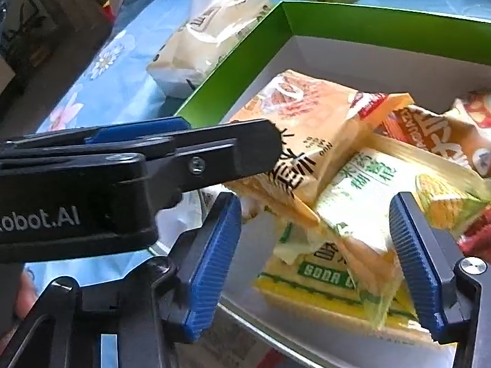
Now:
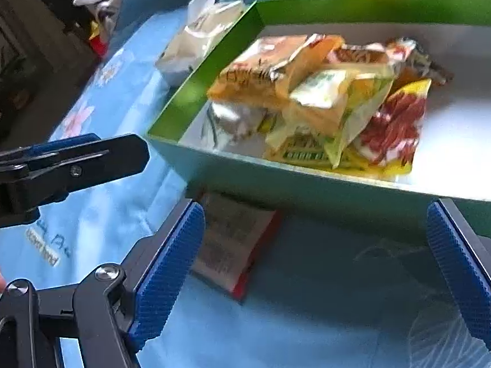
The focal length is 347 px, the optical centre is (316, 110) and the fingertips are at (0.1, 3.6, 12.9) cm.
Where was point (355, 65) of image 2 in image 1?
[429, 155]
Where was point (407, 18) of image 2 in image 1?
out of view
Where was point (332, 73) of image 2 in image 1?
[390, 165]
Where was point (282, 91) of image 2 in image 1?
[308, 202]
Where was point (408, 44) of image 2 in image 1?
out of view
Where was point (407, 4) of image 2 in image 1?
out of view
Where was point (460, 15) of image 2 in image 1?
out of view
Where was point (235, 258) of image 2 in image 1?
out of view
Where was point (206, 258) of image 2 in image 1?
out of view
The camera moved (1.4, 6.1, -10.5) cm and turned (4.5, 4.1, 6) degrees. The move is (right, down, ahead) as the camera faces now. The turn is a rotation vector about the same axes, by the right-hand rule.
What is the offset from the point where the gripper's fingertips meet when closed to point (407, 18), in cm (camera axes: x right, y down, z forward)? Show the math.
In image 1: out of view, so can't triangulate
Depth ≈ 31.5 cm
Right of the camera ≈ 8.7 cm
Down from the camera ≈ -8.8 cm
Offset = (right, down, depth) - fingertips = (8.7, -8.8, 31.5) - (0.1, 3.6, 12.9) = (8.6, -12.4, 18.6) cm
Would closing now pinch that exact spot? no
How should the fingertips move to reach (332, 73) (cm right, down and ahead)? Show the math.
In image 1: (390, 165)
Lens distortion: small
With the camera's turn undone = (390, 165) rotated by (-4.5, -4.1, -6) degrees = (372, 186)
Parallax in y = 186 - 73 = 113 px
Pixels from centre = 186 - 110 = 76 px
Depth = (focal length * move down - pixels from centre * move ahead) / parallax = (347 * 6.1 - 76 * (-10.5)) / 113 = (2116.7 - (-798)) / 113 = 2914.7 / 113 = 25.8 cm
Right of the camera = (x - centre x) * depth / focal length = (332 - 316) * 25.8 / 347 = 1.2 cm
Down from the camera = (y - centre y) * depth / focal length = (73 - 110) * 25.8 / 347 = -2.8 cm
Offset = (right, down, depth) - fingertips = (1.2, -2.8, 25.8) - (0.1, 3.6, 12.9) = (1.1, -6.4, 12.9) cm
Would closing now pinch that exact spot? no
